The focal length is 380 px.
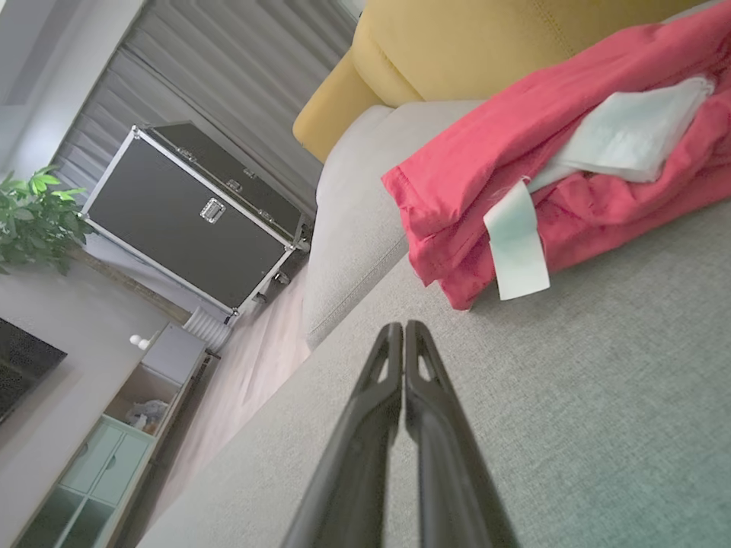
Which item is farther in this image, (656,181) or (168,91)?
(168,91)

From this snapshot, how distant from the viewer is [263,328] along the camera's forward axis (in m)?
2.557

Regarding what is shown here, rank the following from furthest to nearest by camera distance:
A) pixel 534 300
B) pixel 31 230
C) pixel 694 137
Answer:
pixel 31 230
pixel 534 300
pixel 694 137

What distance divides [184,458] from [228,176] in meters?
1.893

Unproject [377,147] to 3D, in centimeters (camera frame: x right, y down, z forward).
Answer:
(3.6, -36.0, 110.4)

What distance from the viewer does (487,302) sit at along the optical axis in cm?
23.7

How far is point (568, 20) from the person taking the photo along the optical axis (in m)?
0.459

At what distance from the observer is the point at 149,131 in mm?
2462

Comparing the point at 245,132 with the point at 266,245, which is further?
the point at 245,132

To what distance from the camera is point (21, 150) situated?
338.9 cm

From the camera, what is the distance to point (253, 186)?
3.112 m

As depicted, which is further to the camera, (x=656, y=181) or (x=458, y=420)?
(x=656, y=181)

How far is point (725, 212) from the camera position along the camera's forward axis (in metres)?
0.153

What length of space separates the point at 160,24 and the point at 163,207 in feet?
5.476

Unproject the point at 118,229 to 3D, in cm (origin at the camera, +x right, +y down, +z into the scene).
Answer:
(-161.4, -28.7, 261.9)

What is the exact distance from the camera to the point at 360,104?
260.6 centimetres

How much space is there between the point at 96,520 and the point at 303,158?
116.59 inches

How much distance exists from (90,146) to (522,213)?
422.4cm

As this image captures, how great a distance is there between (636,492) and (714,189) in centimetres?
13.6

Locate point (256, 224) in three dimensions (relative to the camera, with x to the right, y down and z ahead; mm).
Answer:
(-733, -333, 2658)

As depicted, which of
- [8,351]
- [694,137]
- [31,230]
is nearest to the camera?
[694,137]

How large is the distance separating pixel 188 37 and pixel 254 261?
1.948 meters

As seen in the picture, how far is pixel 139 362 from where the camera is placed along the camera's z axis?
2579mm
